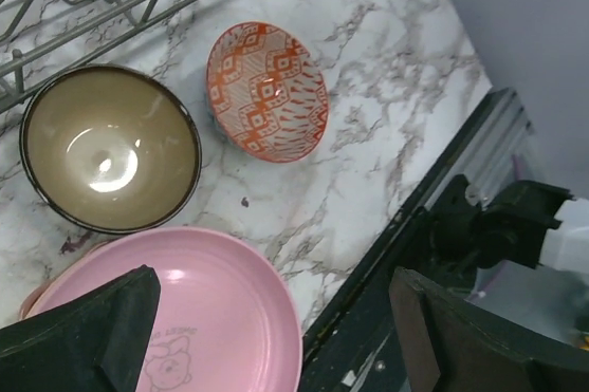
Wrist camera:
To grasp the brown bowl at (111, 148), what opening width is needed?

Close to 4.4in.

